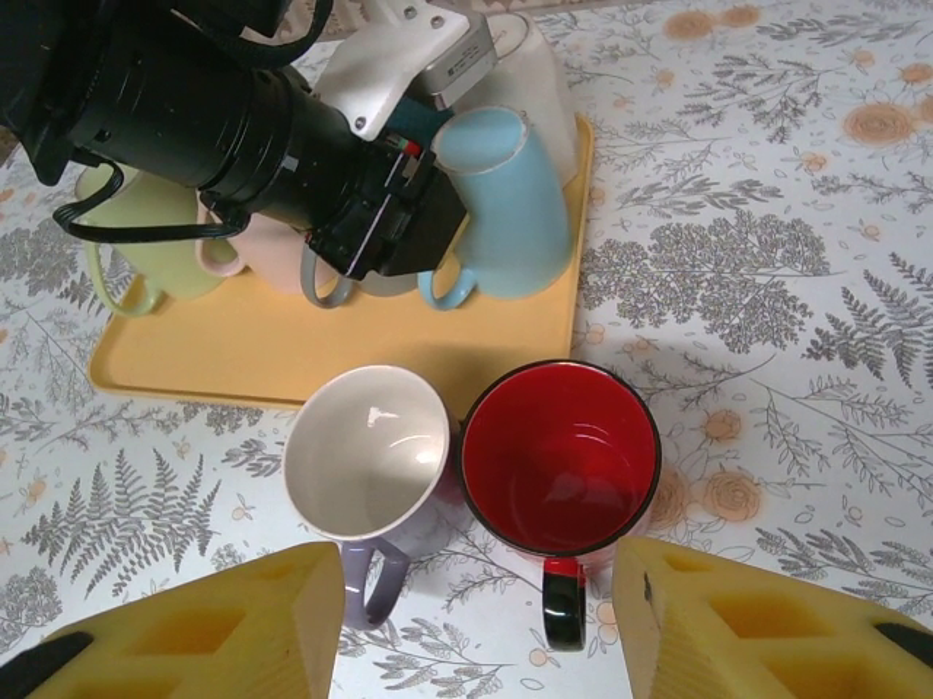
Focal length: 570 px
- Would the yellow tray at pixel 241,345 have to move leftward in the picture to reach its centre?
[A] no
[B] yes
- A
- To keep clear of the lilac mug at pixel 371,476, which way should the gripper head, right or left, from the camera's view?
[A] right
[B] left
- A
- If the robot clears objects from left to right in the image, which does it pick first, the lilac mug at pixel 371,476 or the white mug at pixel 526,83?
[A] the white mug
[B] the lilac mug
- B
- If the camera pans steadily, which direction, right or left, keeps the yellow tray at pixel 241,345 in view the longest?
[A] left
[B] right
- A
